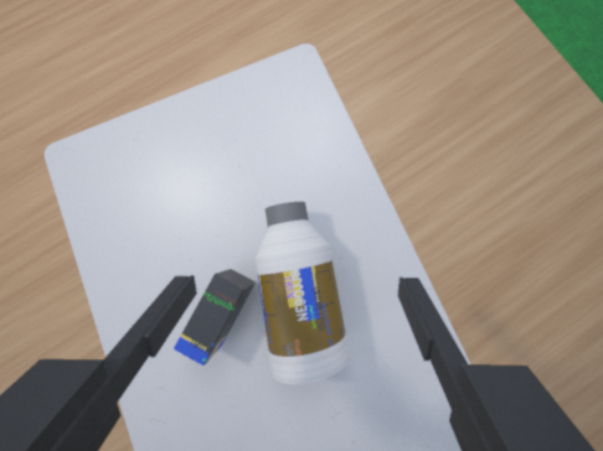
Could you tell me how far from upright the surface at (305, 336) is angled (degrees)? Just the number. 86
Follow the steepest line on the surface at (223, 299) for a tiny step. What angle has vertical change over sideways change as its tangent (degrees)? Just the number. 0
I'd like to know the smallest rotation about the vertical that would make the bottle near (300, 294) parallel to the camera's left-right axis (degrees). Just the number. 80
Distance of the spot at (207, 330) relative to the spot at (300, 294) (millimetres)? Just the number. 67
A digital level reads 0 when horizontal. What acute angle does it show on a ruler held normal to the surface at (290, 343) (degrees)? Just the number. 72
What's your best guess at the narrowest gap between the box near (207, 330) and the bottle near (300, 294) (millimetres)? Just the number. 8
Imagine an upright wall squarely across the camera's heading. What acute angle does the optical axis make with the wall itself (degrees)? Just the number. 4
